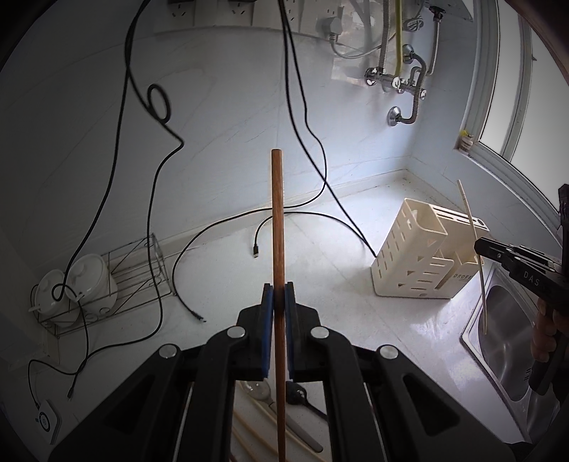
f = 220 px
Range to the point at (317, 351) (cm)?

about 6.9 cm

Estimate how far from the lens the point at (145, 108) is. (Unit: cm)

about 22.5 cm

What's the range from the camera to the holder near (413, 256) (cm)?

about 29.0 cm

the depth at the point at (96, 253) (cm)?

about 30.8 cm

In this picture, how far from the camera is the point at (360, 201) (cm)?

about 59.2 cm

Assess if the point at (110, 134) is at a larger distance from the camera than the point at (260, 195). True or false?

false

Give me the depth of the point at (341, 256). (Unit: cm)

about 43.9 cm

